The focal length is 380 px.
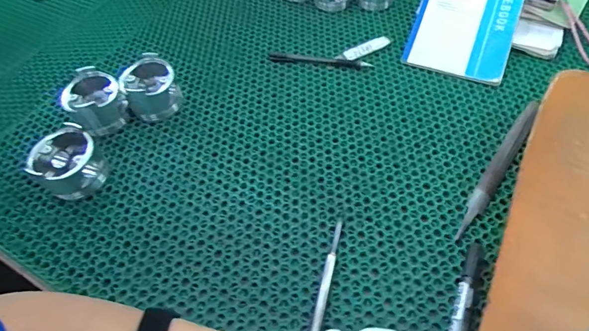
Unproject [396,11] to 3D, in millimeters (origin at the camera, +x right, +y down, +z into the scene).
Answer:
(168, -255, 622)

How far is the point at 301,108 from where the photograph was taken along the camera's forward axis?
51.2 centimetres

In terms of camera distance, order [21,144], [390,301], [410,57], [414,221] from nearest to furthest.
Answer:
1. [390,301]
2. [414,221]
3. [21,144]
4. [410,57]

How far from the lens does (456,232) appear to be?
405 millimetres

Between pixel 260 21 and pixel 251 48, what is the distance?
0.243ft

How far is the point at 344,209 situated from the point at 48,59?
48.4cm

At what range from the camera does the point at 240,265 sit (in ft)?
1.285

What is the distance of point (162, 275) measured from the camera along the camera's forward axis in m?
0.386

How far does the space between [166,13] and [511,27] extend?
21.30 inches

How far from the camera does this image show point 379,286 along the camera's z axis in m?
0.377

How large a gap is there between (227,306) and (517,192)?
298 millimetres

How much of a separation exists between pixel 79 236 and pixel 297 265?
0.781 feet

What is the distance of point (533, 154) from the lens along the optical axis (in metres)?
0.374

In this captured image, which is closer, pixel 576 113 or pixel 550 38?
pixel 576 113

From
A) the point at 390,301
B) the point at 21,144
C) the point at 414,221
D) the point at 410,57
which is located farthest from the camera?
the point at 410,57

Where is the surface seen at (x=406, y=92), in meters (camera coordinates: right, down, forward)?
(0.155, -0.101, 0.522)

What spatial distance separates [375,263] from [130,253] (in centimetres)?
25.8

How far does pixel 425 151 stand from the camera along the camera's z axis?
0.467 m

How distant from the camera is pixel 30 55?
0.523 metres

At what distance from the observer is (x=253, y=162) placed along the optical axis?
46.2cm

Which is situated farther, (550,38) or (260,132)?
(550,38)

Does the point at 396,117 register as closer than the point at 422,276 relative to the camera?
No

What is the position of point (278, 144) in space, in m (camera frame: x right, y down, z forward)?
(-0.020, -0.026, 0.478)
